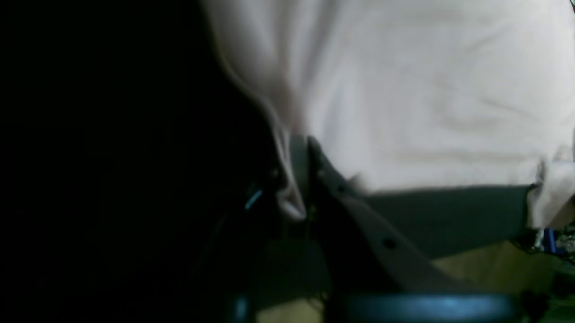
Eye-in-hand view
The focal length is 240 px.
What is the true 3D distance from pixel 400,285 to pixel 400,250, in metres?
Approximately 0.011 m.
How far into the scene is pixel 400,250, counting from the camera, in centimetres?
I'd estimate 6.1 cm.
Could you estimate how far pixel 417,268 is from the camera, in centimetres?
About 5.6 cm from the camera.
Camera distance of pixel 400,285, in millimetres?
Close to 52 mm.
